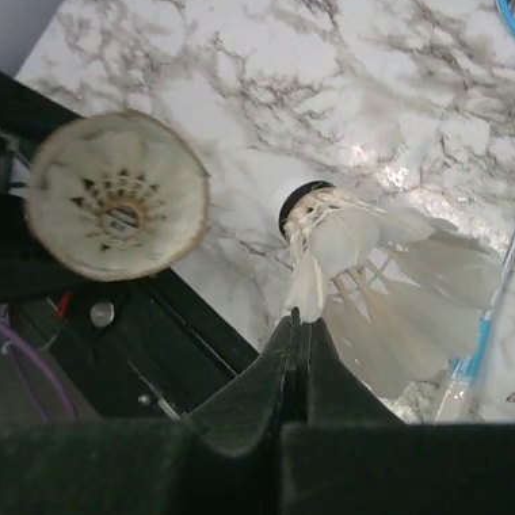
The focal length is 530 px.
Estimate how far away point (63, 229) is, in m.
0.21
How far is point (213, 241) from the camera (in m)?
0.52
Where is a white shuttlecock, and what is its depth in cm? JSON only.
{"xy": [115, 195], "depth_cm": 24.1}
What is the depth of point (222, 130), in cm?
53.6
